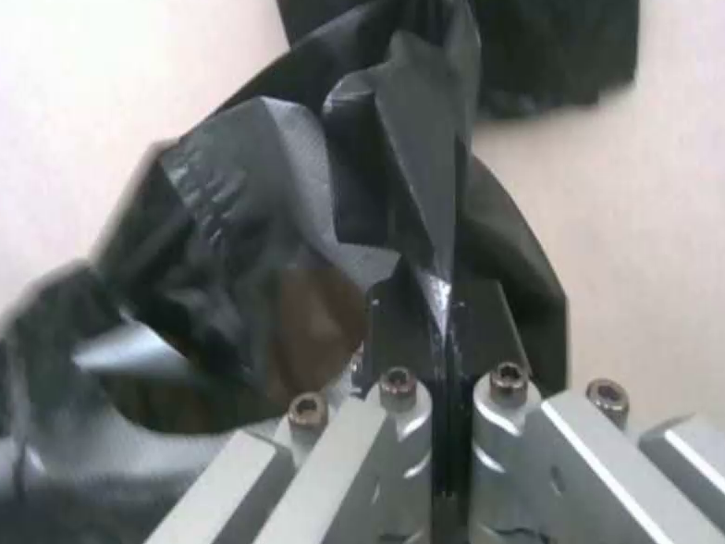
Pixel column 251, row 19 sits 0.466 m from the camera.
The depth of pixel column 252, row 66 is 0.491 m.
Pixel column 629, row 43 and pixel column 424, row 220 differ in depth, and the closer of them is pixel column 424, row 220.
